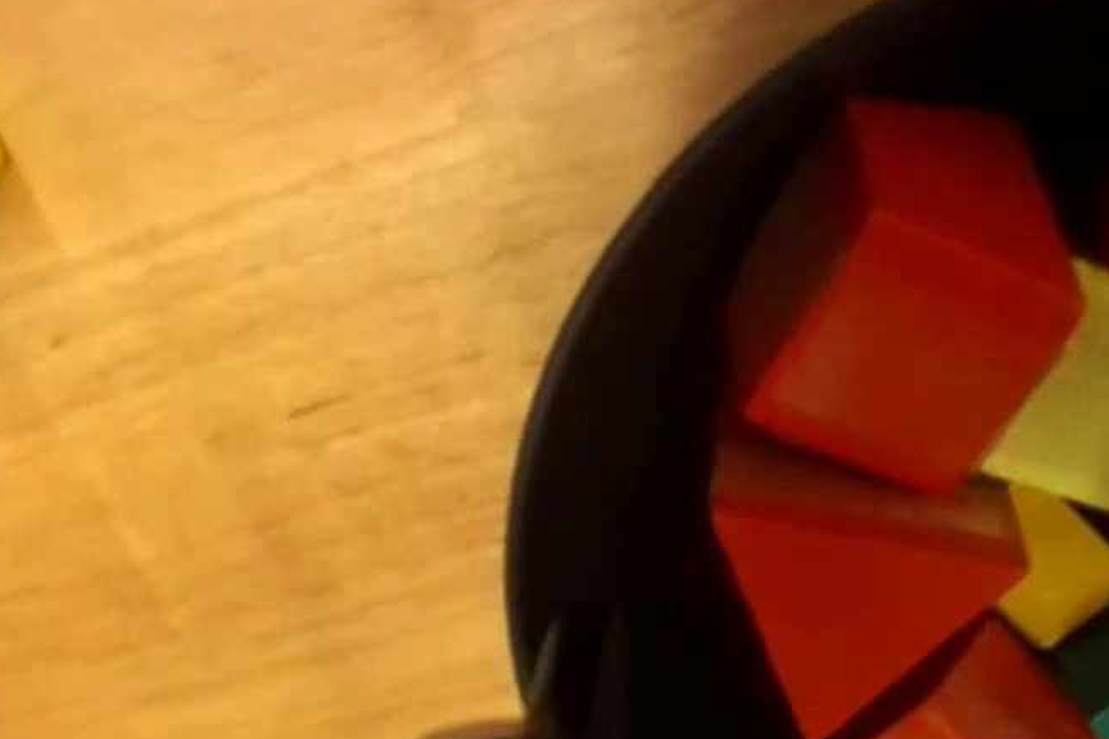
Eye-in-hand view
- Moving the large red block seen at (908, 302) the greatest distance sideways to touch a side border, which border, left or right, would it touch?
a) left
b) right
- a
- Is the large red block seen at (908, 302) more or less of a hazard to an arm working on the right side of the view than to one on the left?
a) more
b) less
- a
